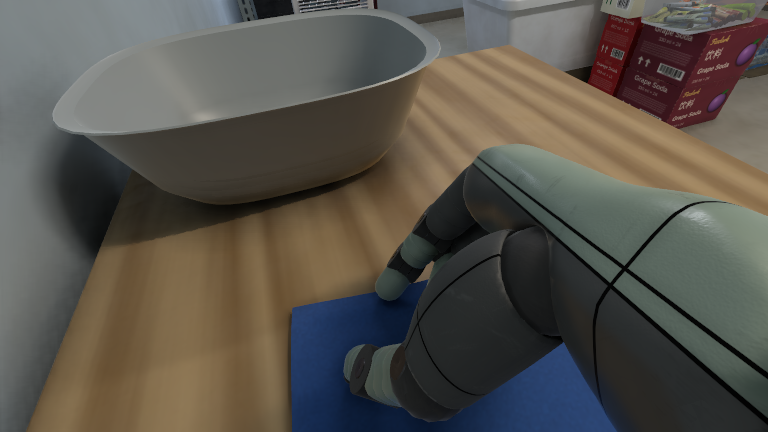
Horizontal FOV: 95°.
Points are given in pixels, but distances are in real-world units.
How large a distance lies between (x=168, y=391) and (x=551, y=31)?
2115 millimetres

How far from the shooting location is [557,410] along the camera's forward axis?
171mm

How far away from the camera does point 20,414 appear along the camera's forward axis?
0.204m

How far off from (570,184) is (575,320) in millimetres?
36

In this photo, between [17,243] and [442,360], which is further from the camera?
[17,243]

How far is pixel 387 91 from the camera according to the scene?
25.3 centimetres

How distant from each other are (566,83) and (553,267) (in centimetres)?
45.1

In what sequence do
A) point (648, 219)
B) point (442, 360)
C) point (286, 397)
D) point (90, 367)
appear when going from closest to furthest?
point (648, 219), point (442, 360), point (286, 397), point (90, 367)

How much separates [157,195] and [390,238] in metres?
0.232

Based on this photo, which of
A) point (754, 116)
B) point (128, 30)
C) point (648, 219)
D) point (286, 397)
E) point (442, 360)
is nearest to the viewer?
point (648, 219)

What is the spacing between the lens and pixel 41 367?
0.739ft

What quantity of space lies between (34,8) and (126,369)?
333 millimetres

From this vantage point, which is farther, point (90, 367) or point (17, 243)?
point (17, 243)

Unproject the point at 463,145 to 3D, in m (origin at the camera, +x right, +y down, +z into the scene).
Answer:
(0.081, -0.071, 0.358)

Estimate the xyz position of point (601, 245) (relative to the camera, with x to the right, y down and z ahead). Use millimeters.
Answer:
(44, 6, 72)

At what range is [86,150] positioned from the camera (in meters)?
0.333

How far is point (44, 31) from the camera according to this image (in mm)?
318

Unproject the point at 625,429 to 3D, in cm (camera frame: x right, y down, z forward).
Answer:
(4.4, 3.9, 6.4)

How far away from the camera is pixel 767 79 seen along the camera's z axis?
2004 millimetres

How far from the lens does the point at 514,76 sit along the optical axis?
0.474 m

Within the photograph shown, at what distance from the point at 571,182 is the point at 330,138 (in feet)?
0.656

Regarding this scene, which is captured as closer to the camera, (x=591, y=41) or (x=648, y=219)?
(x=648, y=219)

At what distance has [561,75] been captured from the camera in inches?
18.31
